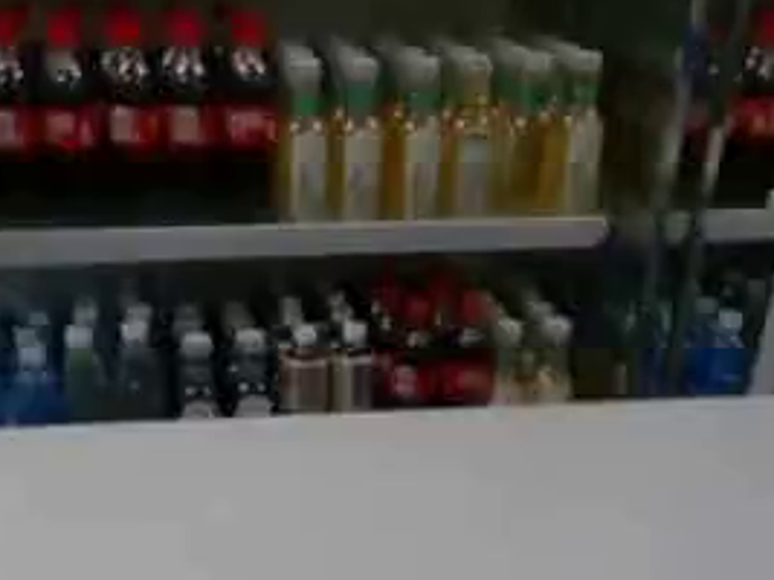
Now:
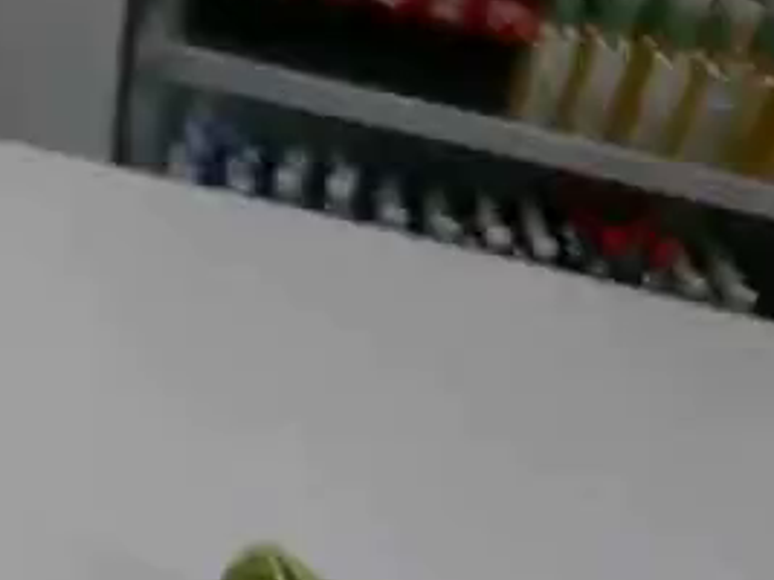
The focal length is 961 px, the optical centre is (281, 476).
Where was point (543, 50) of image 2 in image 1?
[294, 148]
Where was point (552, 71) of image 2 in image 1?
[309, 165]
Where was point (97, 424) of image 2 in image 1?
out of view
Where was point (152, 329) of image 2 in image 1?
out of view
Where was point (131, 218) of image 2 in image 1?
out of view
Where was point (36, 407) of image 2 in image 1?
out of view
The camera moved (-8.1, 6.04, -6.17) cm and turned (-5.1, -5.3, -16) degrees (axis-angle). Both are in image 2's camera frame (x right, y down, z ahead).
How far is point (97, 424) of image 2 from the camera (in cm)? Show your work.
Match in image 1: out of view, so can't triangulate
Estimated depth ≈ 36.6 cm
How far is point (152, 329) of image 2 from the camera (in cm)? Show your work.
Match in image 1: out of view, so can't triangulate
Estimated depth ≈ 43.9 cm
